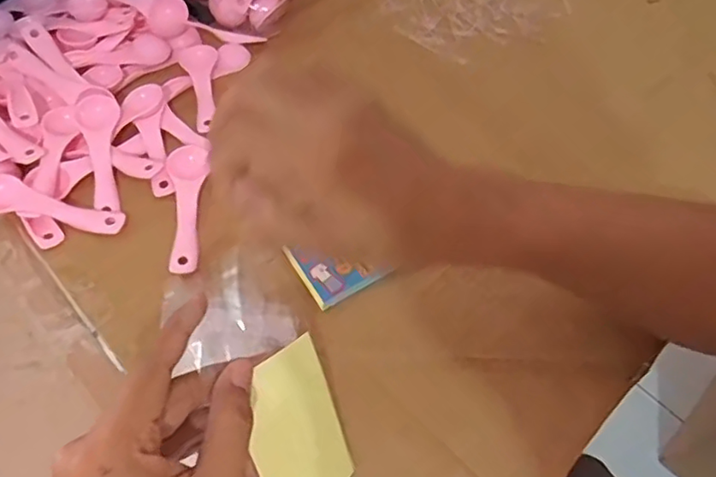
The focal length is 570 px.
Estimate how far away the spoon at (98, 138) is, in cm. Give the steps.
Edge pixels: (96, 93), (97, 209)
Actual span across the line of sight ~ 9.3 cm
Apparent span = sqrt((97 - 96)**2 + (209 - 93)**2) = 116 px
Depth = focal length * actual span / apparent span = 570 * 9.3 / 116 = 45.7 cm
